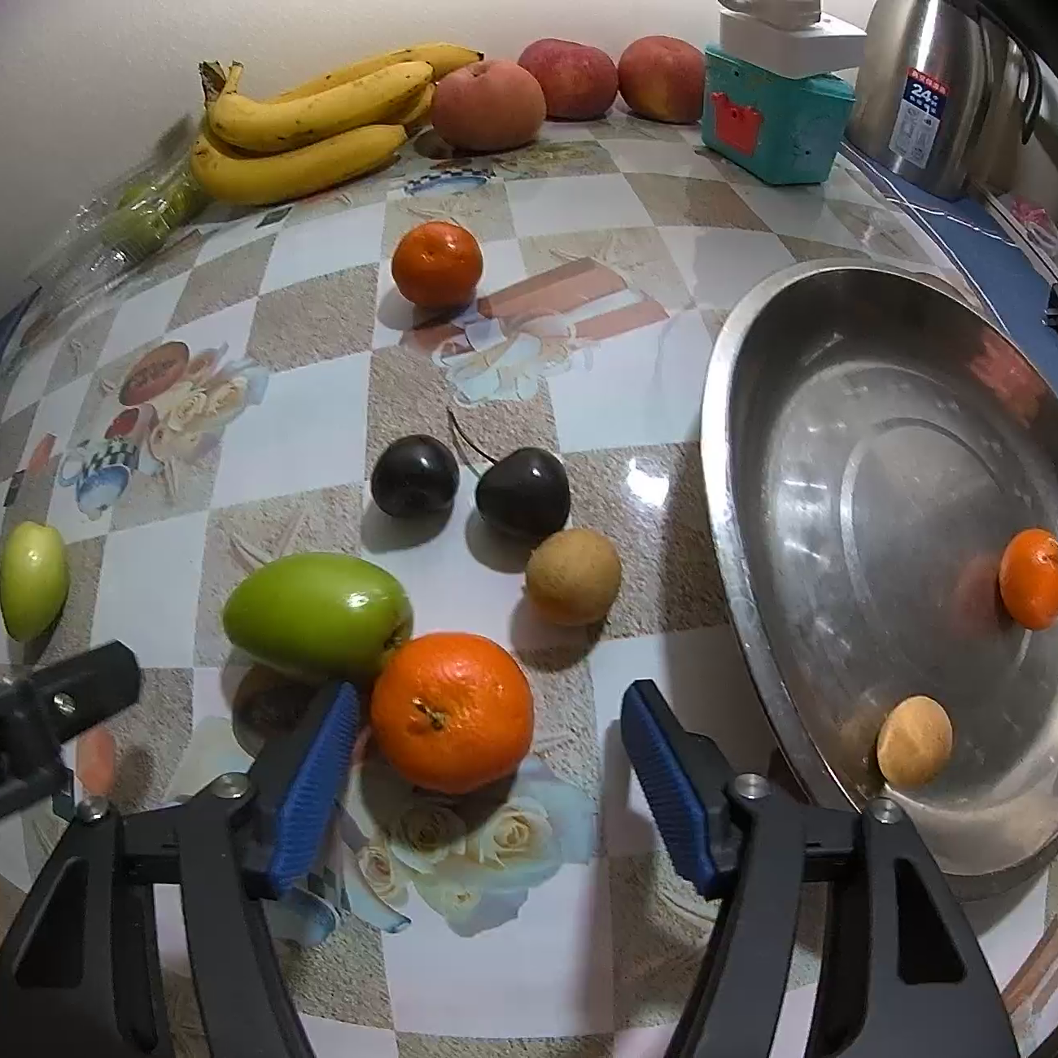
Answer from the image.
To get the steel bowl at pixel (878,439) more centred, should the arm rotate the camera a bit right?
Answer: Yes.
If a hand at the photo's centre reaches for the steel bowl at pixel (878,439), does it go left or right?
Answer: Right.
